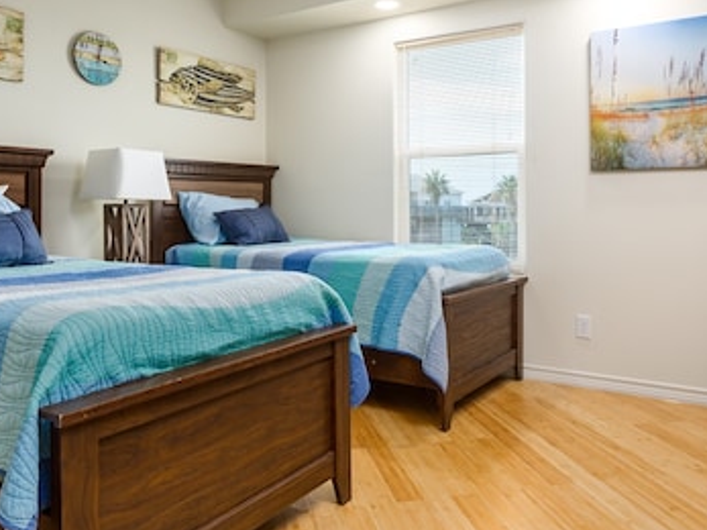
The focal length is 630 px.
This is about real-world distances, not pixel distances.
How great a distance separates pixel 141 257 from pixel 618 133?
8.95 ft

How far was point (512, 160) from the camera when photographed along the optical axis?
12.4ft

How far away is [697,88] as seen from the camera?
307 centimetres

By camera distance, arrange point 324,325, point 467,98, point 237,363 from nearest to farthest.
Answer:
1. point 237,363
2. point 324,325
3. point 467,98

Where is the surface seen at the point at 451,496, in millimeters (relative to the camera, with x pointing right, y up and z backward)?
(345, -802, -2300)

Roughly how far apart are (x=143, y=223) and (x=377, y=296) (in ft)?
4.97

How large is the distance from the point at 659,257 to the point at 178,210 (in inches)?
110

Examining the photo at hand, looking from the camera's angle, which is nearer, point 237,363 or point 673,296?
point 237,363

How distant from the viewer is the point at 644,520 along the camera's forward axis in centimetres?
210

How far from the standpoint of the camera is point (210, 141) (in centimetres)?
432

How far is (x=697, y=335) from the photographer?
3230 mm

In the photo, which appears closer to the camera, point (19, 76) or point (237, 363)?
point (237, 363)

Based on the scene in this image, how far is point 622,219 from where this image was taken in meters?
3.37

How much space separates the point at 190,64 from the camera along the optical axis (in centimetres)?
409

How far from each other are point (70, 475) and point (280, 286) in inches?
32.5

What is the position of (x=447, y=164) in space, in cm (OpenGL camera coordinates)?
(61, 66, -403)

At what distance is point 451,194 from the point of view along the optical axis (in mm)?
4037

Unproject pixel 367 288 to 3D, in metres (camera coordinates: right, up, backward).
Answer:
(0.07, -0.10, -3.05)

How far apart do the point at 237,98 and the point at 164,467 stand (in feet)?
11.1

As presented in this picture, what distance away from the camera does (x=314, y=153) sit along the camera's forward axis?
4.52 m

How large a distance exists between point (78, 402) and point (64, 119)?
2530 millimetres

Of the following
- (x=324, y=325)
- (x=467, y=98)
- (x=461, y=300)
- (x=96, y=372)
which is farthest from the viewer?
(x=467, y=98)

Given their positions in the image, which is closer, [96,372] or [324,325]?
[96,372]
